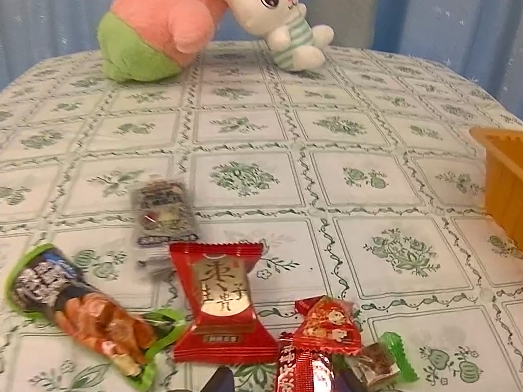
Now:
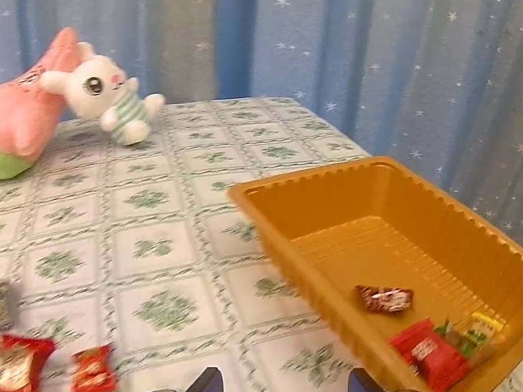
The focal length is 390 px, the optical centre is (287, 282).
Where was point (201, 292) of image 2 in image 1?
[436, 238]
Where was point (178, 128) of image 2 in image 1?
[343, 66]
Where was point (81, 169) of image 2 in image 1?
[245, 85]
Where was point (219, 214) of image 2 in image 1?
[426, 159]
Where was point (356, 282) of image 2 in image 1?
out of view
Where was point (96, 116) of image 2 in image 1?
[265, 32]
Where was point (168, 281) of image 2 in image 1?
[395, 217]
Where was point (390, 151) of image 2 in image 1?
out of view
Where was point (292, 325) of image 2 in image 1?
out of view
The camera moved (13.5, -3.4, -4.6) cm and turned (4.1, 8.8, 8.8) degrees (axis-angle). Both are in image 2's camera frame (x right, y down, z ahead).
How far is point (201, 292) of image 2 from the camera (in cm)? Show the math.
Same point in image 1: (436, 238)
Lens distortion: too large to triangulate
Depth ≈ 32.8 cm
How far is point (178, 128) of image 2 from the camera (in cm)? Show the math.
Same point in image 1: (343, 66)
Lens distortion: too large to triangulate
Depth ≈ 58.6 cm
